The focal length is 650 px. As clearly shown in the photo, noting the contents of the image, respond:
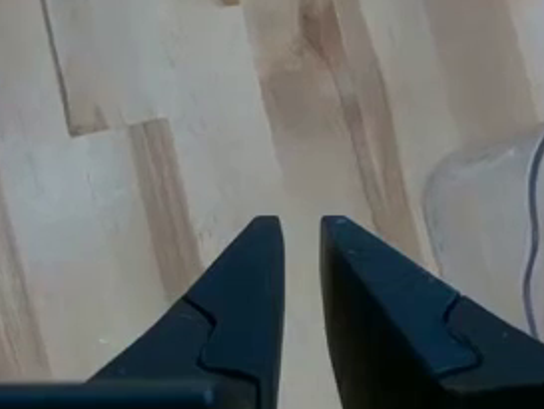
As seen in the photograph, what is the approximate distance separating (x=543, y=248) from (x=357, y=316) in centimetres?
26.1

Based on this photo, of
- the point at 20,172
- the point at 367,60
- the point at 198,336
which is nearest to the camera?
the point at 198,336

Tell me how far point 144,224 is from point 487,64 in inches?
7.10

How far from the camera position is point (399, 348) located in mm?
73

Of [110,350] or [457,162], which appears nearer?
[110,350]

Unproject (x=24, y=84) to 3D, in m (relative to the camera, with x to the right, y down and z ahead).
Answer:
(-0.108, -0.052, 0.277)

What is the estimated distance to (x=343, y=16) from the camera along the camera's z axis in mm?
303

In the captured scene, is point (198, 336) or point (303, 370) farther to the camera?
point (303, 370)

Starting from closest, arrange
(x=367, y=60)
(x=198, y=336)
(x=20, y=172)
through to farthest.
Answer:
(x=198, y=336) → (x=20, y=172) → (x=367, y=60)

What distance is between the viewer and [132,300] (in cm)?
28.6

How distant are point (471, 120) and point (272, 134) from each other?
0.098 m

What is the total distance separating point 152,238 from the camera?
28.7 centimetres

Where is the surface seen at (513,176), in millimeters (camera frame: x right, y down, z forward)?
(116, -14, 317)

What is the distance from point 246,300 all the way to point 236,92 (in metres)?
0.226

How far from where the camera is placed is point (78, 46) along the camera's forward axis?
0.923 ft

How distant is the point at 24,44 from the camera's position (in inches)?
10.91

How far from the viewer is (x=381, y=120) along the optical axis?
1.004ft

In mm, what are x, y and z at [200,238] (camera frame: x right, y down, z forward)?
(-32, 15, 291)

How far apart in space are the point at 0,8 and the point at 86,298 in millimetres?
131

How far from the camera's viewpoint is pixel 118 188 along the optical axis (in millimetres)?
285

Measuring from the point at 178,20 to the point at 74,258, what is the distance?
11.5 centimetres

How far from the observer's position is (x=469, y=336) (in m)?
0.070

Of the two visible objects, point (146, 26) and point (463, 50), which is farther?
point (463, 50)
